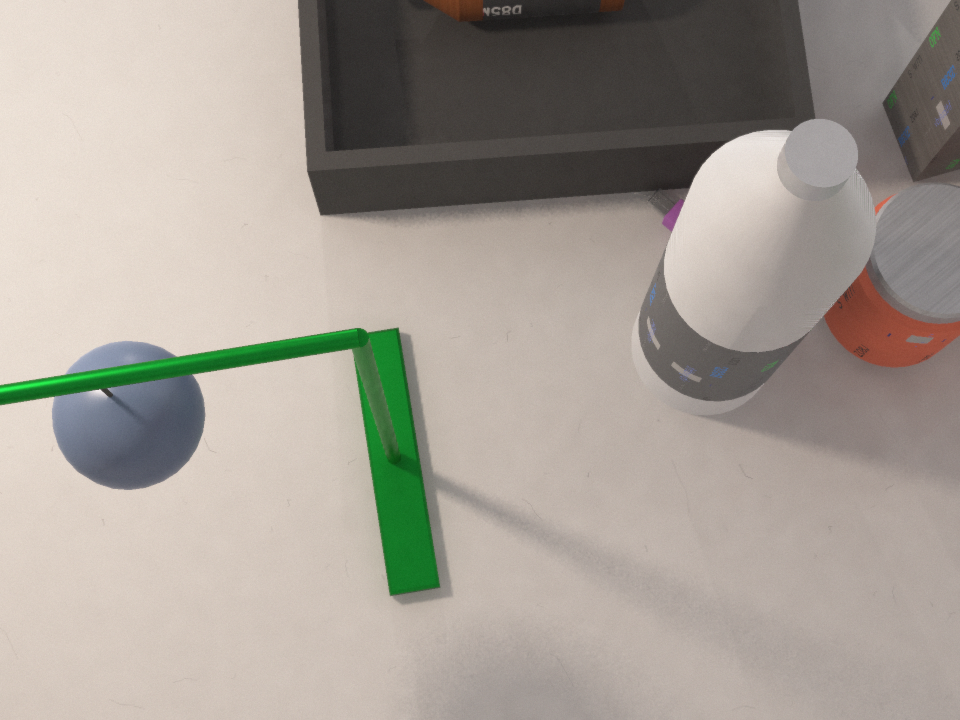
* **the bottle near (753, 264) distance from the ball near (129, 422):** 28.0cm
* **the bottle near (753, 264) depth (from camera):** 63.2cm
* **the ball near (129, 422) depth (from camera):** 60.6cm
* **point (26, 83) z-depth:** 92.4cm
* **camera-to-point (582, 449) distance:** 86.7cm
